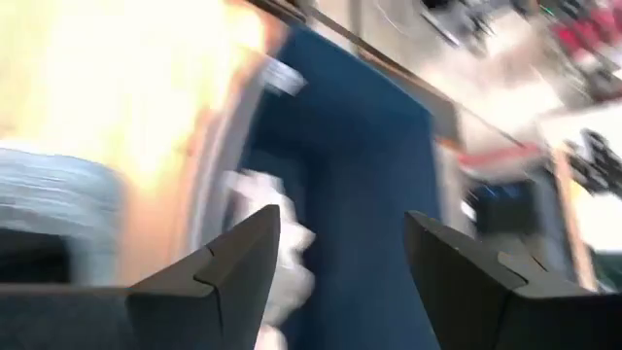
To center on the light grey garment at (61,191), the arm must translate left.
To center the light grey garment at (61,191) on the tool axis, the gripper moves 10.3 in left and 2.7 in down.
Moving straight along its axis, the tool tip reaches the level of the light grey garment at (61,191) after 7.6 in.
